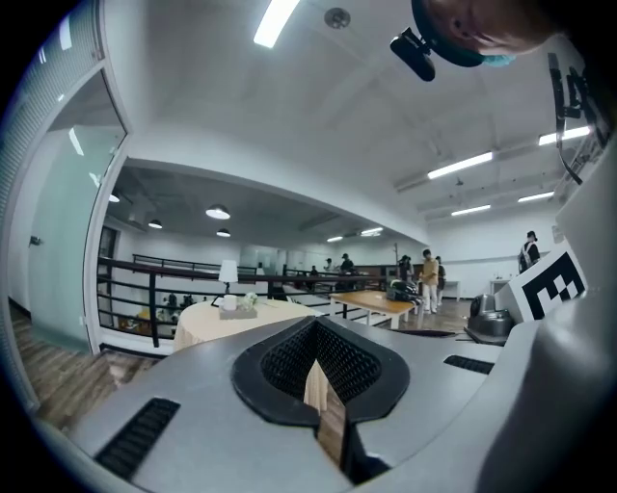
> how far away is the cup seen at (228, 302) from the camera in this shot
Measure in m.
0.817 metres
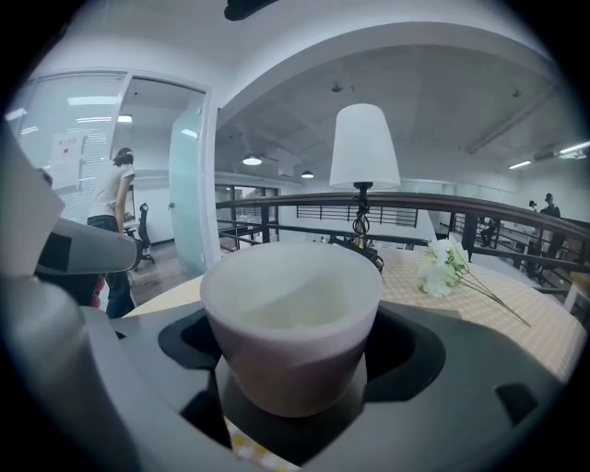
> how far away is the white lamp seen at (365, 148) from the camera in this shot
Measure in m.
0.216 metres
